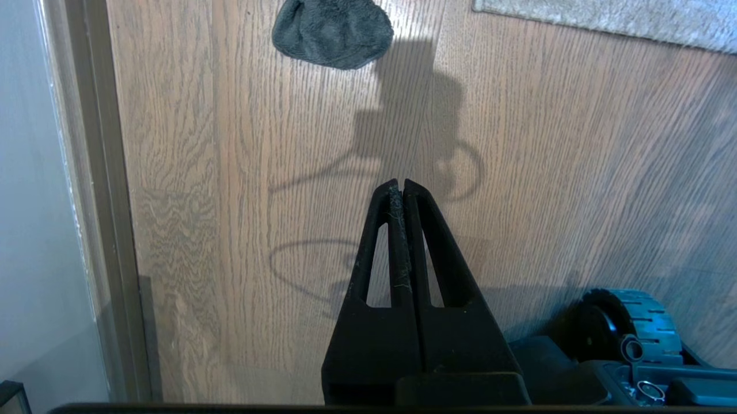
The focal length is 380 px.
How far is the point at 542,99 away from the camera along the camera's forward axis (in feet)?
1.461

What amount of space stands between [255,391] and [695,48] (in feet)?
2.587

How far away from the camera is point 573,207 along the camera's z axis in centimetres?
50.1

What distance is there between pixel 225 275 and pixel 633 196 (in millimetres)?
578

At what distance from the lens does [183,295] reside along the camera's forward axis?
22.81 inches

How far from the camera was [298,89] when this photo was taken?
1.474ft

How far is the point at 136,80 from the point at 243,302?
337 mm

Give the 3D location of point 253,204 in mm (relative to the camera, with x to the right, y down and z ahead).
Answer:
(-156, -14, 513)

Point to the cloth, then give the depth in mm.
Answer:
(333, 31), 396 mm

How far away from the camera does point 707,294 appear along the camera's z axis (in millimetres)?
548

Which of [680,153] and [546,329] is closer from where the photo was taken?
[680,153]

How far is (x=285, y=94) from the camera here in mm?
452

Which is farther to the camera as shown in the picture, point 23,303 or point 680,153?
point 680,153

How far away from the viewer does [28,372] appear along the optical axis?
419mm

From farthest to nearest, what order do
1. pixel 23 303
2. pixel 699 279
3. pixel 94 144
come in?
pixel 699 279 → pixel 94 144 → pixel 23 303

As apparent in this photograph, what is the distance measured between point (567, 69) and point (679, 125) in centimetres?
16.1

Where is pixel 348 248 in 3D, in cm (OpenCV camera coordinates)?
(-2.7, 4.9, 53.6)

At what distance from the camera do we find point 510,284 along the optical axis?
552 millimetres
